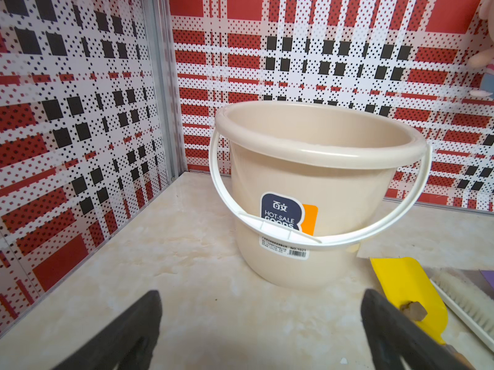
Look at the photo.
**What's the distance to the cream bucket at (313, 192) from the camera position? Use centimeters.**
16.8

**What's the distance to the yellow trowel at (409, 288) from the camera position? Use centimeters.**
26.2

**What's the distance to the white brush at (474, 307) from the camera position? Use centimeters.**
23.8

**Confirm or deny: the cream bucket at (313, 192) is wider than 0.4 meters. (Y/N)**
N.

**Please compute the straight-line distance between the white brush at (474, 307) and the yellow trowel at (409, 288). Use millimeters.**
62

